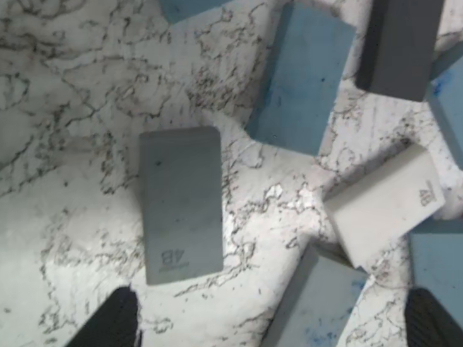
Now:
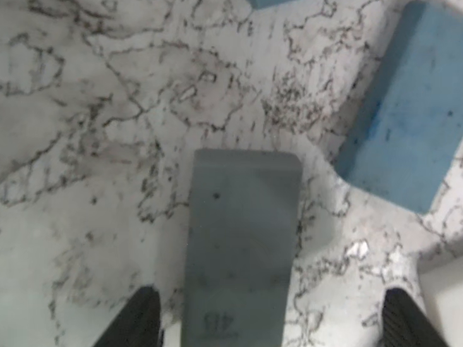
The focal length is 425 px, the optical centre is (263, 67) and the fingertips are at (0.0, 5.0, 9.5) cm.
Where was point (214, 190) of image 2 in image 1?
[156, 160]
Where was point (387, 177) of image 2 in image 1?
[283, 132]
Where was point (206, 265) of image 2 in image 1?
[157, 216]
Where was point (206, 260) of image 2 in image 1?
[157, 213]
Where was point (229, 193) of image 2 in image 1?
[168, 161]
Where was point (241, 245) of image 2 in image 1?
[182, 197]
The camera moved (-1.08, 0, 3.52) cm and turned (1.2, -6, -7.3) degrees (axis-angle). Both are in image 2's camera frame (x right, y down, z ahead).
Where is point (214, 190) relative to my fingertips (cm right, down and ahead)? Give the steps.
Match in image 1: (156, 160)
Lens distortion: small
Corrected for the turn = (156, 160) rotated by (-1.2, 6, 7.3) degrees = (191, 156)
Disparity in y = 156 - 190 = -34 px
Pixels from centre = 156 - 67 = 89 px
Depth = (focal length * move down - pixels from centre * move ahead) / disparity = (425 * 0 - 89 * 3.52) / (-34) = (0 - 313.28) / (-34) = -313.28 / (-34) = 9.2 cm
Right of the camera ~ -1.1 cm
Down from the camera ~ 2.5 cm
Offset = (right, down, depth) - fingertips = (-1.1, 2.5, 9.2) - (0.0, 5.0, 9.5) = (-1.1, -2.5, -0.3) cm
Between the fingers? no
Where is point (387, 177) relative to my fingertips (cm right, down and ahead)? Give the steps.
Match in image 1: (283, 132)
Lens distortion: small
Corrected for the turn = (283, 132) rotated by (-1.2, 6, 7.3) degrees = (319, 147)
Disparity in x = 319 - 387 = -68 px
Pixels from centre = 319 - 263 = 56 px
Depth = (focal length * move right - pixels from centre * move ahead) / disparity = (425 * (-1.08) - 56 * 3.52) / (-68) = (-459 - 197.12) / (-68) = -656.12 / (-68) = 9.6 cm
Right of the camera ~ 2.8 cm
Down from the camera ~ 2.3 cm
Offset = (right, down, depth) - fingertips = (2.8, 2.3, 9.6) - (0.0, 5.0, 9.5) = (2.8, -2.7, 0.1) cm
Between the fingers? no
